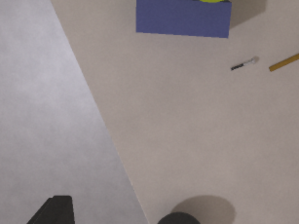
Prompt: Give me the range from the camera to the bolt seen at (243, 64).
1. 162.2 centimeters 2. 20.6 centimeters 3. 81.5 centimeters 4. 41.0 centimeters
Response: 4

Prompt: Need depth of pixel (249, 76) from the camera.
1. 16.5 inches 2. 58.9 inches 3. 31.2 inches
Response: 1

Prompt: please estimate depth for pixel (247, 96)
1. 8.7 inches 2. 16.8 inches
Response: 2

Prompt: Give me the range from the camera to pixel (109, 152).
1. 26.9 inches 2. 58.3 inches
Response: 2

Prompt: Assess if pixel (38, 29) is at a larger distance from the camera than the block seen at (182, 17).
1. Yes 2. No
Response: 1

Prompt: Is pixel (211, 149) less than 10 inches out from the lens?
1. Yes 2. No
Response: 2

